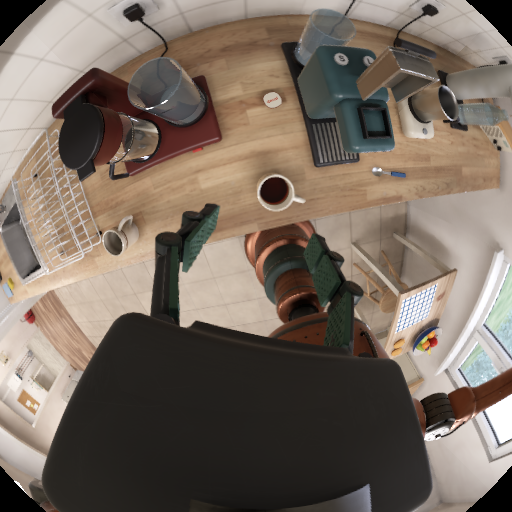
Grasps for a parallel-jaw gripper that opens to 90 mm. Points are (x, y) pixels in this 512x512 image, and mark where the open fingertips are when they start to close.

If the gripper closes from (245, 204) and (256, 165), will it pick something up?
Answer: No

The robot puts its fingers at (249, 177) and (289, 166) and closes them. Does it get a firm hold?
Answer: No

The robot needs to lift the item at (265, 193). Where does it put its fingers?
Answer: [[265, 208], [275, 170]]

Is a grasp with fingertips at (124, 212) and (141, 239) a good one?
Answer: No

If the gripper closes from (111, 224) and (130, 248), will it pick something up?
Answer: Yes

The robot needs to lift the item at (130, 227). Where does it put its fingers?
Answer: [[112, 224], [129, 250]]

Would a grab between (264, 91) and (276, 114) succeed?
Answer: Yes

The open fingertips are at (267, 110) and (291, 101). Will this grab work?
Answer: No

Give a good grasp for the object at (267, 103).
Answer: [[258, 98], [284, 106]]

